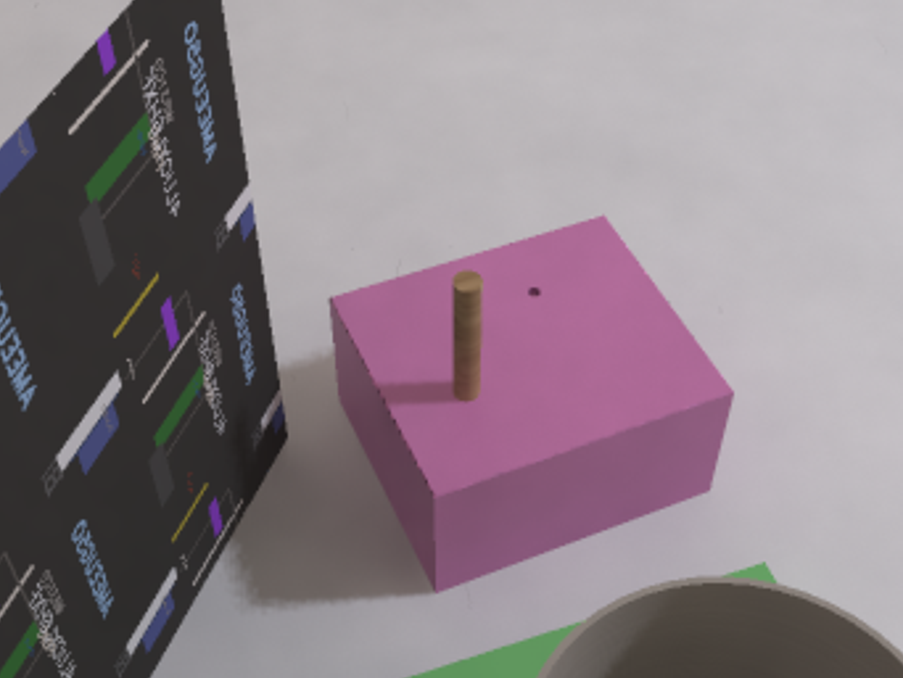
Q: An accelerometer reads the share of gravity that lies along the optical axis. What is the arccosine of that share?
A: roughly 42 degrees
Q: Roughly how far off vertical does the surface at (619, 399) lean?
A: roughly 90 degrees
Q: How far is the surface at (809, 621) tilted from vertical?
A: roughly 0 degrees
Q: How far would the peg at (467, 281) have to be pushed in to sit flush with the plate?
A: roughly 45 mm
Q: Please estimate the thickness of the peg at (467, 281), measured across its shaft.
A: roughly 8 mm
